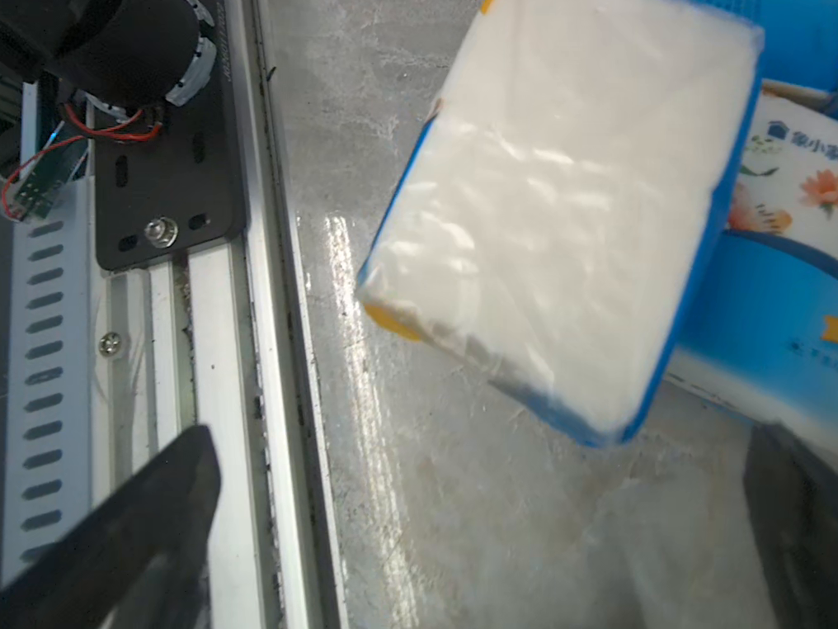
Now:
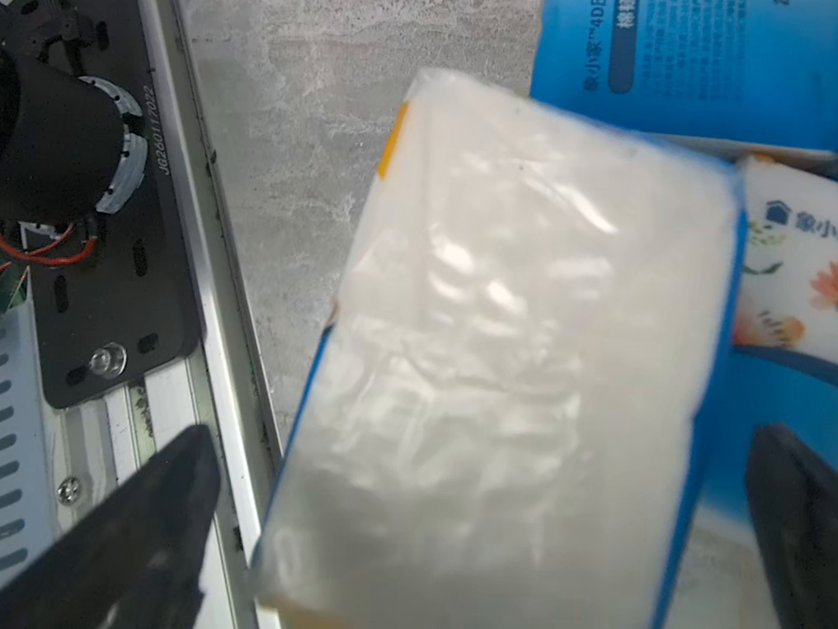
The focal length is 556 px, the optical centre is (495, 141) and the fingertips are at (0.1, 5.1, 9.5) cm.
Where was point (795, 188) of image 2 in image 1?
[793, 114]
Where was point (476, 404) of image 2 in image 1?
[547, 170]
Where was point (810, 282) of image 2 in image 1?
[799, 185]
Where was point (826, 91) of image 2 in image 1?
[825, 39]
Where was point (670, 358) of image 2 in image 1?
[699, 150]
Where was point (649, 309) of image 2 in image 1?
[685, 116]
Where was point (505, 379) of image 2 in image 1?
[571, 154]
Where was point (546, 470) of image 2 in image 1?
[598, 218]
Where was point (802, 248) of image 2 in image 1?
[796, 158]
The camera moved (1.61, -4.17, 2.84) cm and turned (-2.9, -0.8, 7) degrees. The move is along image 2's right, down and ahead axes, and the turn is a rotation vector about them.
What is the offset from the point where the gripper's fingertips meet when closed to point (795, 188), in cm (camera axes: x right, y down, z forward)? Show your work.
In image 1: (793, 114)
Lens distortion: small
Without the rotation = (793, 114) rotated by (2.9, 0.8, -7) degrees = (797, 48)
Parallax in y = 48 - 188 = -140 px
Pixels from centre = 48 - 141 = -93 px
Depth = (focal length · move down - pixels from centre · move ahead) / parallax = (556 · (-4.17) - (-93) · 2.84) / (-140) = (-2318.52 - (-264.12)) / (-140) = -2054.4 / (-140) = 14.7 cm
Right of the camera = (x - centre x) · depth / focal length = (795 - 495) · 14.7 / 556 = 7.9 cm
Down from the camera = (y - centre y) · depth / focal length = (188 - 141) · 14.7 / 556 = 1.2 cm
From the fingertips = (right, down, depth) - fingertips = (7.9, 1.2, 14.7) - (0.1, 5.1, 9.5) = (7.8, -3.9, 5.2) cm
Would the fingertips close on that exact spot? no
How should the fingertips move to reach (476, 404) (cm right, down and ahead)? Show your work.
In image 1: (547, 170)
Lens distortion: small
Without the rotation = (547, 170) rotated by (2.9, 0.8, -7) degrees = (556, 135)
Parallax in y = 135 - 404 = -269 px
Pixels from centre = 135 - 141 = -6 px
Depth = (focal length · move down - pixels from centre · move ahead) / parallax = (556 · (-4.17) - (-6) · 2.84) / (-269) = (-2318.52 - (-17.04)) / (-269) = -2301.48 / (-269) = 8.6 cm
Right of the camera ≈ -0.3 cm
Down from the camera ≈ 3.8 cm
From the fingertips = (right, down, depth) - fingertips = (-0.3, 3.8, 8.6) - (0.1, 5.1, 9.5) = (-0.4, -1.3, -0.9) cm
Would the fingertips close on that exact spot? maybe
